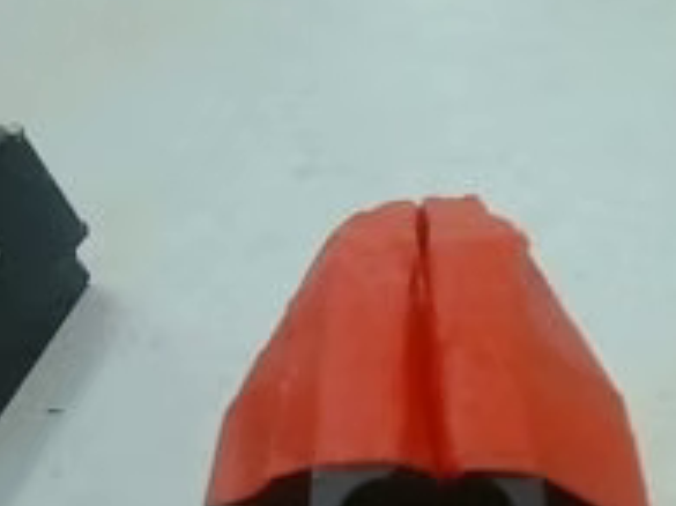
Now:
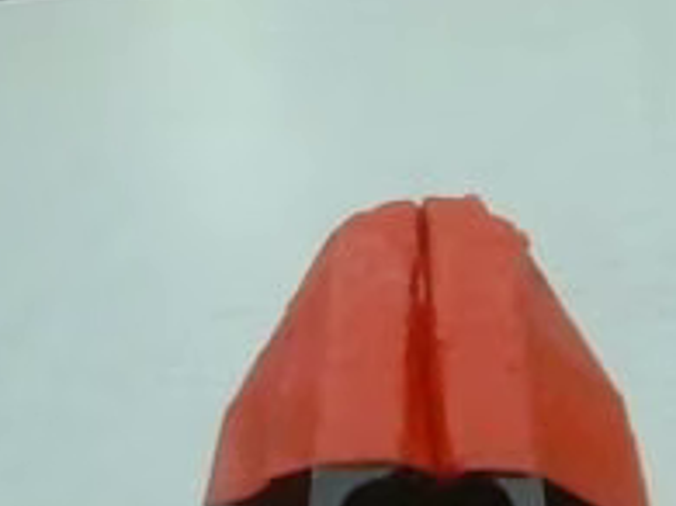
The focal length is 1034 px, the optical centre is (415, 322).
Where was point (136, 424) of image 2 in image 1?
[337, 37]
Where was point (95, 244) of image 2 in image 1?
out of view
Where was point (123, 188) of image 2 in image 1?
out of view
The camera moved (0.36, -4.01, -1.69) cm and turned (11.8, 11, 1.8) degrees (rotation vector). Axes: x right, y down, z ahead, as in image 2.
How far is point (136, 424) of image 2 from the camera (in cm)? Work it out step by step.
In image 1: (337, 37)
Lens distortion: small
Corrected for the turn = (337, 37) rotated by (-11.8, -11, -1.8) degrees = (132, 257)
Shift in y = 257 - 424 = -167 px
Pixels from centre = 257 - 322 = -65 px
Depth = (focal length * move down - pixels from centre * move ahead) / shift = (1034 * (-4.01) - (-65) * (-1.69)) / (-167) = (-4146.34 - 109.85) / (-167) = -4256.19 / (-167) = 25.5 cm
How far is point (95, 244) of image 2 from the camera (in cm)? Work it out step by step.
In image 1: out of view, so can't triangulate
Depth ≈ 33.7 cm
